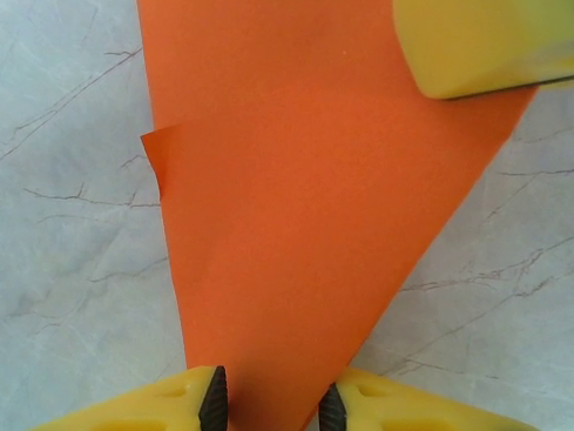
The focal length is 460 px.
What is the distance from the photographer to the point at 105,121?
11.8 centimetres

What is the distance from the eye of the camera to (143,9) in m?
0.120

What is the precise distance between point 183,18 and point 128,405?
0.093m

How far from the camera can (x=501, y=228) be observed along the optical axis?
10.2 cm

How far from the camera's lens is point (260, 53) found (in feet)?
0.369

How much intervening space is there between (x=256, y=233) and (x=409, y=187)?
0.035m

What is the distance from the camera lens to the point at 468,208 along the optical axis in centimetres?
10.3

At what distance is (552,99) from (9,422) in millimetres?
151

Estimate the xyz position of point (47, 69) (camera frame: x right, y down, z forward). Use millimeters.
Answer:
(-65, -40, 122)

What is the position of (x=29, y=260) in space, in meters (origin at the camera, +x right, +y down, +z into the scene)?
(-0.067, 0.012, 0.117)

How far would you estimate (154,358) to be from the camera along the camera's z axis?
10.9cm

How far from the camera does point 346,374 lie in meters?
0.084

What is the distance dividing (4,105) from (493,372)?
0.140 meters

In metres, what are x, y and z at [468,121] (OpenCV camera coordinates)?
(0.039, -0.020, 0.101)

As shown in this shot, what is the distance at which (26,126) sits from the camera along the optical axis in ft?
0.398

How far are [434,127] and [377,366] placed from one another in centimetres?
5.4

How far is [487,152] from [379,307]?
0.041m

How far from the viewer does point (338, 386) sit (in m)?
0.080
